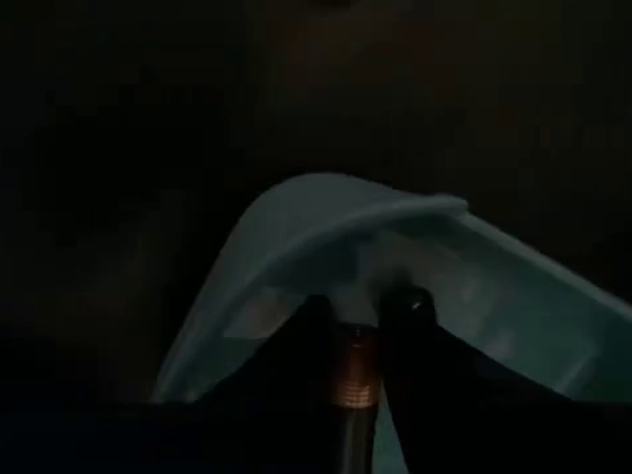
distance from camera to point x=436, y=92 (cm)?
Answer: Looks like 12.0 cm.
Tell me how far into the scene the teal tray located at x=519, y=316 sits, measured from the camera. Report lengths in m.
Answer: 0.145 m from the camera.
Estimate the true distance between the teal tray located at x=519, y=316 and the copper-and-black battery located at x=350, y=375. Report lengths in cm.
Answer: I get 7.8 cm.
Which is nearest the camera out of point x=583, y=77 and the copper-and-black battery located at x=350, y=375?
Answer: The copper-and-black battery located at x=350, y=375, by the look of it.
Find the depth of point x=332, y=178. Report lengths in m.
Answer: Around 0.121 m.
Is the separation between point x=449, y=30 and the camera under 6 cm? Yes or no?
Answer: No
